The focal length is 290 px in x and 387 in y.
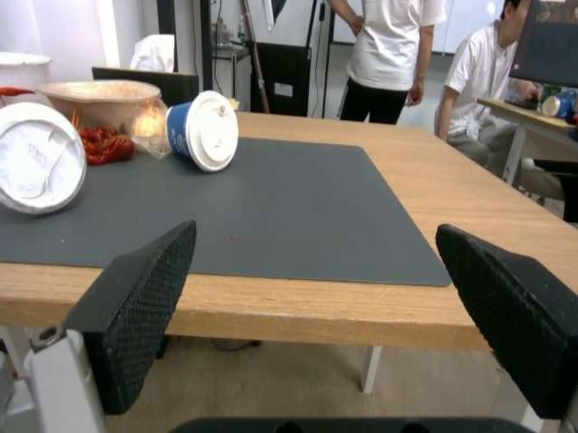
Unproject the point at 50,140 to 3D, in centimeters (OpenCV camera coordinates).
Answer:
(-24.1, -6.1, 29.2)

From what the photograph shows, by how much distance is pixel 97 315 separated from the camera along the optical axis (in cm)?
6.5

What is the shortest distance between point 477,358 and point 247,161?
48.37 inches

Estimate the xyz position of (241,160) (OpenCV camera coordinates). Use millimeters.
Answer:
(-78, -74, 486)

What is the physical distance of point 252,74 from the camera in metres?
2.647

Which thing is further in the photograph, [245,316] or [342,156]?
[342,156]

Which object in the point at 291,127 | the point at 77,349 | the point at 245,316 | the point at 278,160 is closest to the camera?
the point at 77,349

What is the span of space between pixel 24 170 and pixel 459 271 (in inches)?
14.52

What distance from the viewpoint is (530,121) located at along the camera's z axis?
1078 mm

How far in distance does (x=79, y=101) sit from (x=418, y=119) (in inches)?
115.62

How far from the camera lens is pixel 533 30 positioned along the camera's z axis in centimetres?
105.7

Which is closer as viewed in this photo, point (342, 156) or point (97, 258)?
point (97, 258)

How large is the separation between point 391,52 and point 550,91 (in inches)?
28.40

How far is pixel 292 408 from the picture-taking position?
982 mm

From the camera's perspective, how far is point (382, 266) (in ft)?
0.897

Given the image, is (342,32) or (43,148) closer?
(43,148)

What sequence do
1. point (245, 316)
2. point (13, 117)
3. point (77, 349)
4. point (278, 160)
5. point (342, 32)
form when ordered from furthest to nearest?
1. point (342, 32)
2. point (278, 160)
3. point (13, 117)
4. point (245, 316)
5. point (77, 349)

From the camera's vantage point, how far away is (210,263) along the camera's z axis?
10.37 inches

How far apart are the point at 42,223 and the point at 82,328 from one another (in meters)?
0.317

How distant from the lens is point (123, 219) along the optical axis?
1.035ft

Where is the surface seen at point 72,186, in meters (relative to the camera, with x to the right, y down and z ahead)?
(-0.232, -0.027, 0.311)

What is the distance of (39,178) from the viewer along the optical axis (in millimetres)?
291

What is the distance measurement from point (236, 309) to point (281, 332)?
1.42 inches
